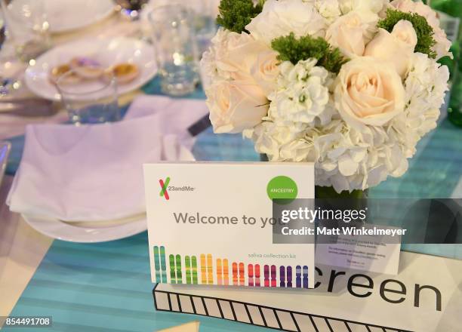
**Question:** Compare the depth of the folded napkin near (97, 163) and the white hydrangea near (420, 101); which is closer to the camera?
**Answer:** The white hydrangea.

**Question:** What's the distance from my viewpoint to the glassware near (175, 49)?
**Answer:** 54.1 inches.

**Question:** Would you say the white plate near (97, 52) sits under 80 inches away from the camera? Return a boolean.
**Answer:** True

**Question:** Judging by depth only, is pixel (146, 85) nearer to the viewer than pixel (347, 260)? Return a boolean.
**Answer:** False

